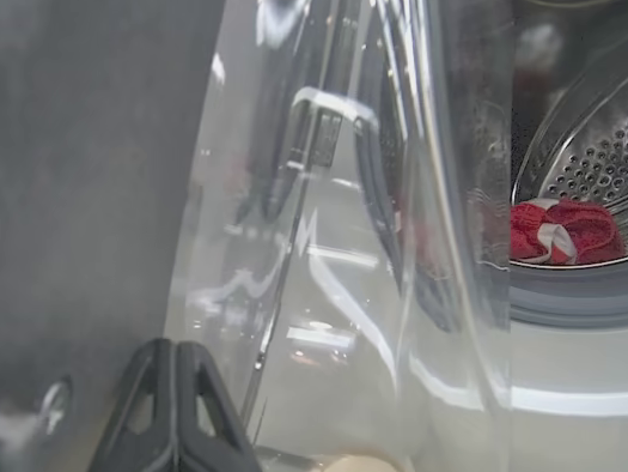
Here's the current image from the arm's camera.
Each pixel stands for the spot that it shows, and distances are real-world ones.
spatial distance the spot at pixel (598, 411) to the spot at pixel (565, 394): 2.8 cm.
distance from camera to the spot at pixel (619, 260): 49.4 cm.
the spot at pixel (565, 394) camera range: 51.6 cm.
